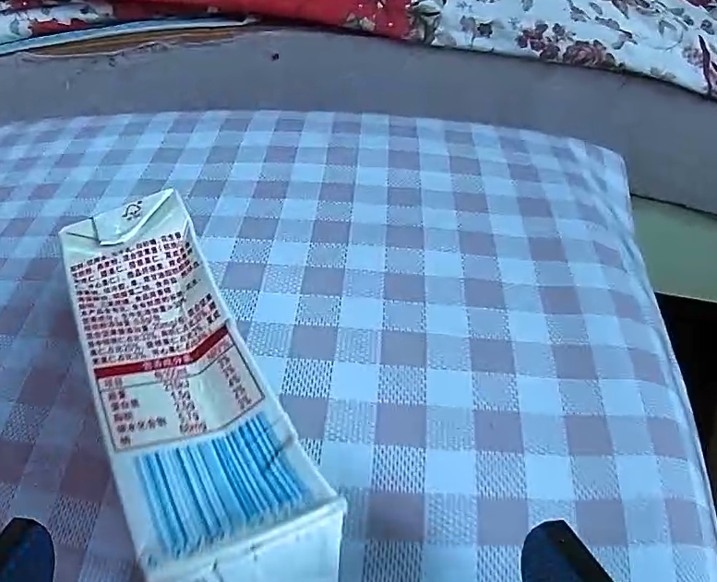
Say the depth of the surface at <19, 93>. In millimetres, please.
355
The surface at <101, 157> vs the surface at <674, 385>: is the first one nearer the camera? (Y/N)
N.
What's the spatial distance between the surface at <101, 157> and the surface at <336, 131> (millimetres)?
123
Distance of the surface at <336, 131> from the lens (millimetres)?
283
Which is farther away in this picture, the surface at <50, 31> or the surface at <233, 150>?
surface at <50, 31>
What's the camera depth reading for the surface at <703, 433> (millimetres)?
661
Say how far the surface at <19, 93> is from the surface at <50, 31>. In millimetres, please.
54
